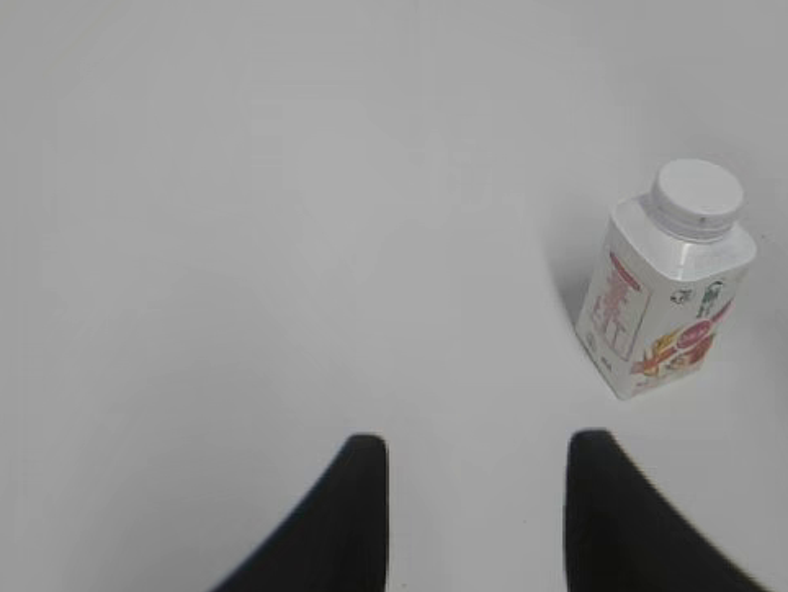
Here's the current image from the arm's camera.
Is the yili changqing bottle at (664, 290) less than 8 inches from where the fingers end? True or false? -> False
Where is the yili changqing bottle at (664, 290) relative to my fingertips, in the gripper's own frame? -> Right 3.5 inches / down 2.8 inches / forward 9.4 inches
